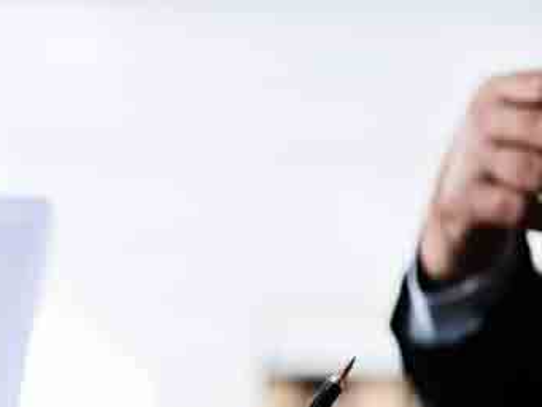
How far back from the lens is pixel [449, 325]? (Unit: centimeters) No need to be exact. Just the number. 162
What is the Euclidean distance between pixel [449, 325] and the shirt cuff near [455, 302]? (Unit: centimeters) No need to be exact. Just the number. 2
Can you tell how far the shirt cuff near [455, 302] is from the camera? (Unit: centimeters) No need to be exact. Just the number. 160
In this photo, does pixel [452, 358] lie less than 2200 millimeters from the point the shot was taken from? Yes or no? yes
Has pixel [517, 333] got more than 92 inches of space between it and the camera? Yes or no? no
